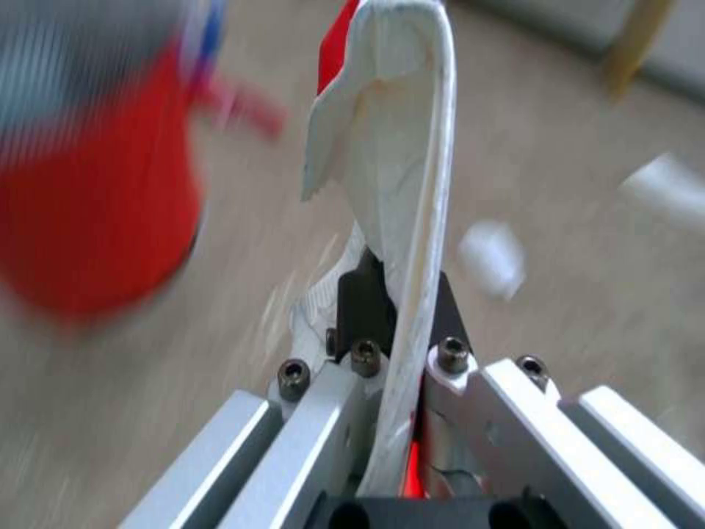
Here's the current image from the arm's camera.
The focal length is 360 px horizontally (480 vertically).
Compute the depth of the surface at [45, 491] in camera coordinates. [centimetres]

33.9

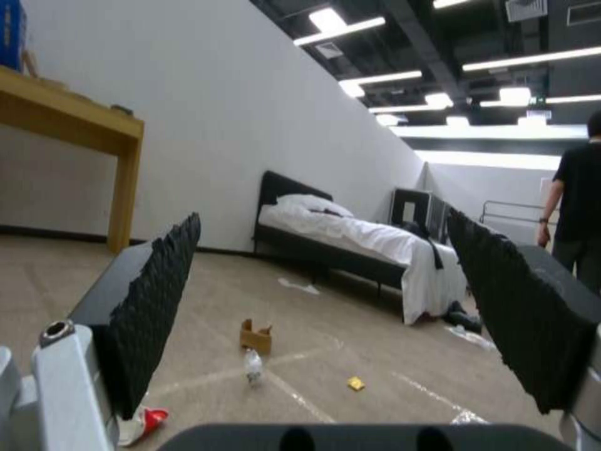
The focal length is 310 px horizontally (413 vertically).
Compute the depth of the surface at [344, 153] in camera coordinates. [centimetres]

484.4

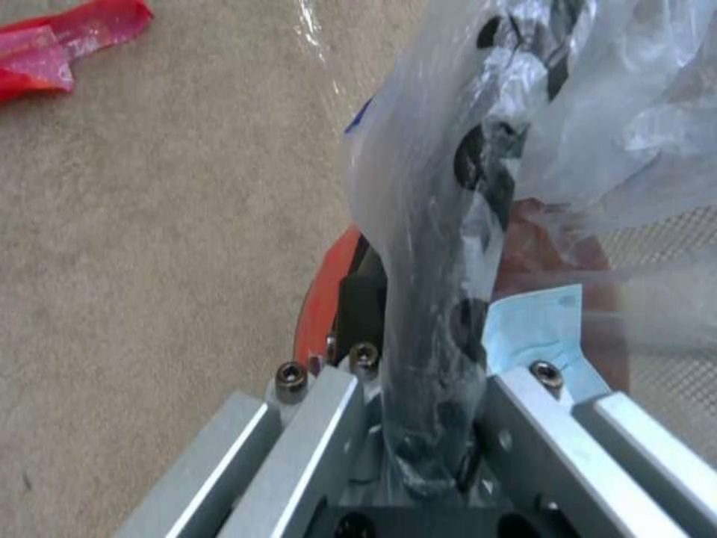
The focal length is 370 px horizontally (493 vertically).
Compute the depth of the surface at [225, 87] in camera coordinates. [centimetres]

47.7

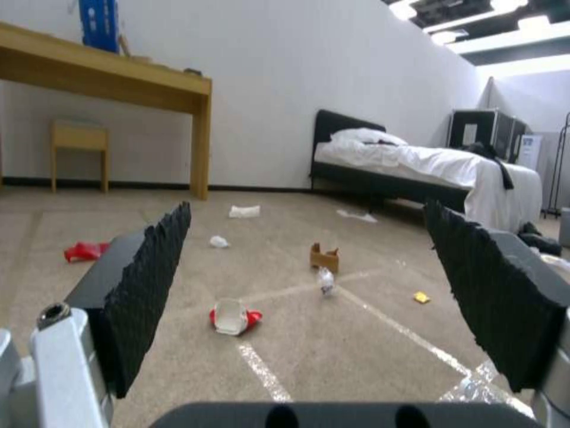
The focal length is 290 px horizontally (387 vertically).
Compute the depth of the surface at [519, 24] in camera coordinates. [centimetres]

633.6

